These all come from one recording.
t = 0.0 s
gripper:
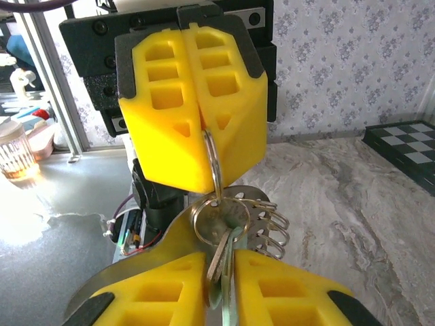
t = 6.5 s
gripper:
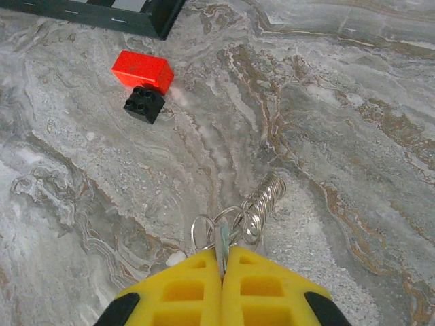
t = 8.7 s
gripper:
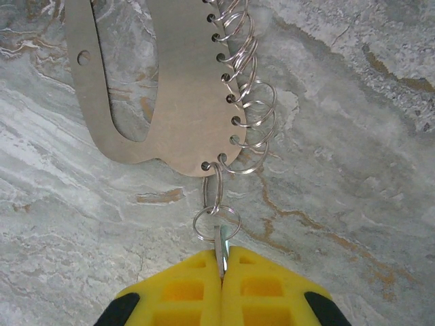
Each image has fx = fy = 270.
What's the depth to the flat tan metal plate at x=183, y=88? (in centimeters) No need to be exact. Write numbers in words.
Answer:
thirteen centimetres
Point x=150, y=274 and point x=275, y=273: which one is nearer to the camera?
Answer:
point x=275, y=273
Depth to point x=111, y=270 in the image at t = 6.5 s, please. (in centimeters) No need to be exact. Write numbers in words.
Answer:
twenty-six centimetres
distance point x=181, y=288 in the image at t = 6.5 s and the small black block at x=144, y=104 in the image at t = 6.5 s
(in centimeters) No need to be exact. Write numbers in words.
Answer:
twenty-four centimetres
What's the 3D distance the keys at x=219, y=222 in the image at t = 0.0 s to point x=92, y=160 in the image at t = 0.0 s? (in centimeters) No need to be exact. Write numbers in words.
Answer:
sixty-nine centimetres
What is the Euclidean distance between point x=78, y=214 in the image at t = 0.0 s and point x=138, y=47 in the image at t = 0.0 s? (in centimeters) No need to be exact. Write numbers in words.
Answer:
fifty-two centimetres
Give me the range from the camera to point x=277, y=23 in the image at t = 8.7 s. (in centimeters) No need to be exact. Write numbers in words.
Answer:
twelve centimetres
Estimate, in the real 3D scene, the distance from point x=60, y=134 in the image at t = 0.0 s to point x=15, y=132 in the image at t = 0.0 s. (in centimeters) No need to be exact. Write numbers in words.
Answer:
sixteen centimetres
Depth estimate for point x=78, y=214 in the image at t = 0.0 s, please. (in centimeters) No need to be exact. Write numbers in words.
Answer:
fifty-three centimetres
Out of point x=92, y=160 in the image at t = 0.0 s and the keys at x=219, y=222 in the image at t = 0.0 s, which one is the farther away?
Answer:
point x=92, y=160 in the image at t = 0.0 s
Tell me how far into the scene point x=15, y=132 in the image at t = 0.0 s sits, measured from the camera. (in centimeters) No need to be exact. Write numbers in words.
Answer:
fifty-eight centimetres
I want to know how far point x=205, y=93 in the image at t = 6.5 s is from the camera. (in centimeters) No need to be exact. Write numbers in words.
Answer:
thirty centimetres
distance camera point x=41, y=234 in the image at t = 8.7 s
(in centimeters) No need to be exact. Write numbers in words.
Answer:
fourteen centimetres
